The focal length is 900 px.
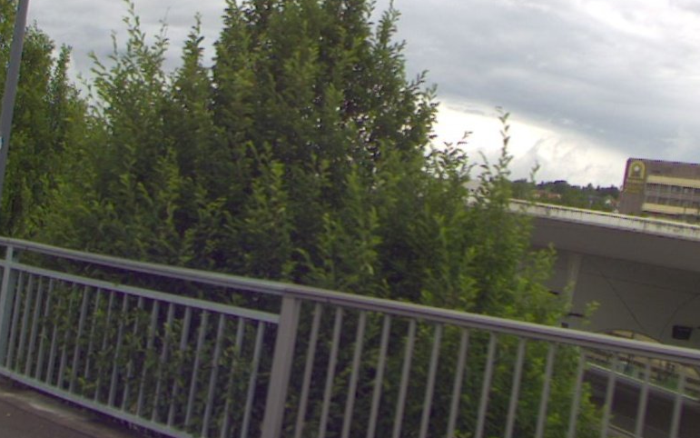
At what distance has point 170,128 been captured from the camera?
18.4ft

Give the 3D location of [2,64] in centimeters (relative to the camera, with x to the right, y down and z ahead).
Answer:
(-386, -165, 960)

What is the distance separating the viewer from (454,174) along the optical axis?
6.56 meters

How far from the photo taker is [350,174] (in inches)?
228

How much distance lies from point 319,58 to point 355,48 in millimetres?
471

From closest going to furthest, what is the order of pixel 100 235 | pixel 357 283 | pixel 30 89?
pixel 357 283
pixel 100 235
pixel 30 89

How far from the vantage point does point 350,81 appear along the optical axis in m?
6.45

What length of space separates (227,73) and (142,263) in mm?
1428

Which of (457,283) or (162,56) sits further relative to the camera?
(162,56)

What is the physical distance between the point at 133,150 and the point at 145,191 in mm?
265

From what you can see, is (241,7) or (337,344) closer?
(337,344)

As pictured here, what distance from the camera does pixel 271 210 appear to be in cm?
535

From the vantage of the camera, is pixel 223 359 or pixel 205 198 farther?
pixel 205 198

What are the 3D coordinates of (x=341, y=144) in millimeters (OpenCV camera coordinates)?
(-59, -446, 5660)

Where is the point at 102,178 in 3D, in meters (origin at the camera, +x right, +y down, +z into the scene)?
(-1.70, -0.27, 6.01)

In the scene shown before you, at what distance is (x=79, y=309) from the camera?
548cm

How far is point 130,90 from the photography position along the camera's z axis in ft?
19.5

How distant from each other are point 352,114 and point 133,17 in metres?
1.78

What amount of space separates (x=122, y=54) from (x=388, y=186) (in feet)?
6.47

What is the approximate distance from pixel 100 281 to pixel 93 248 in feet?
0.90

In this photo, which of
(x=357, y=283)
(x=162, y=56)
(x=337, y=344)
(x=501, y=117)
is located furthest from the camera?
(x=162, y=56)

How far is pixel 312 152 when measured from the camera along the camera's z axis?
5568 millimetres

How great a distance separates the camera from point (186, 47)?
5.89m
